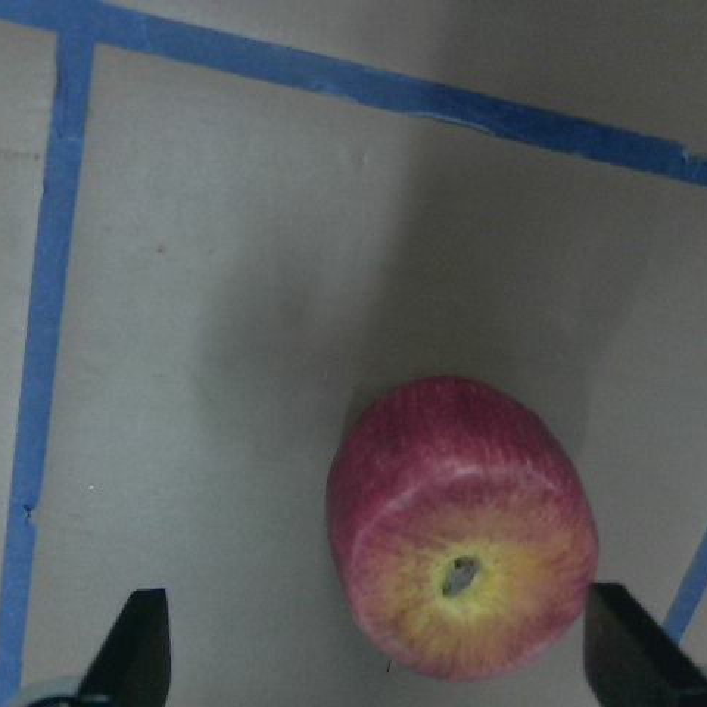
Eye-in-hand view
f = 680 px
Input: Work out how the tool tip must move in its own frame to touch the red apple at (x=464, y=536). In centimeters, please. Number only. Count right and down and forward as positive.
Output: [2.3, -1.2, 0.9]
